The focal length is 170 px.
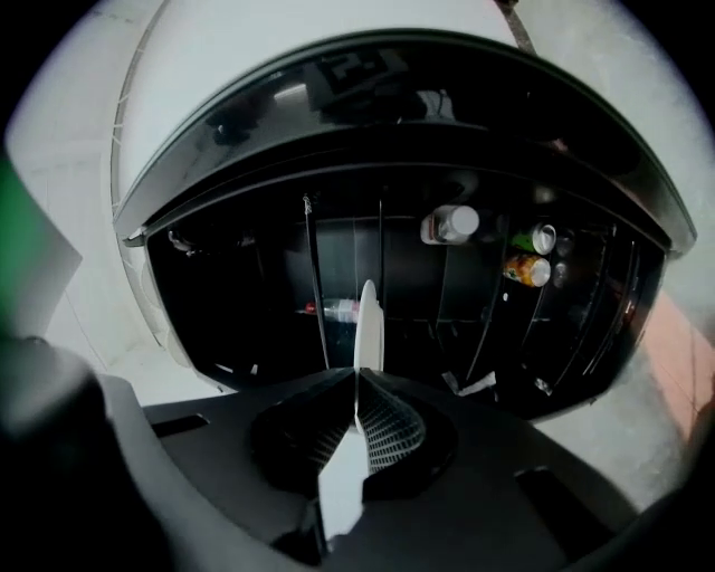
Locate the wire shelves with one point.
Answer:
(379, 261)

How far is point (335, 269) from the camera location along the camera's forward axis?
1.470 ft

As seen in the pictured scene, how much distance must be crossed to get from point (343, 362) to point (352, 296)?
0.177 m

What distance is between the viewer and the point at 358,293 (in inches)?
17.85

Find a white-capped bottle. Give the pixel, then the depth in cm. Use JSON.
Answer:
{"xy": [451, 225], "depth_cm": 19.5}

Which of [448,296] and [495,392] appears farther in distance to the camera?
[448,296]

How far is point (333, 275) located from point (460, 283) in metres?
0.335

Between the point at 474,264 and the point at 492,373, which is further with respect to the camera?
the point at 474,264

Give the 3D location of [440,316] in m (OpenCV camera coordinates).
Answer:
(0.222, 0.078, 0.431)

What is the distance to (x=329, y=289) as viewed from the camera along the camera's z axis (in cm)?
47.1

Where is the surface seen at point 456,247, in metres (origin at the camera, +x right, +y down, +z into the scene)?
(0.233, -0.098, 0.366)

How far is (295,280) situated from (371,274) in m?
0.227

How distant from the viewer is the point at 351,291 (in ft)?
1.496

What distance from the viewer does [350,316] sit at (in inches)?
16.82

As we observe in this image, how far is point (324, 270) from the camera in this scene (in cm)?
45.5

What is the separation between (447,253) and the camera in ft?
1.232

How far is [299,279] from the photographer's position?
47.8 centimetres

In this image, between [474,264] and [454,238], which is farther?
[474,264]

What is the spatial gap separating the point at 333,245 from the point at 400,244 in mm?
169
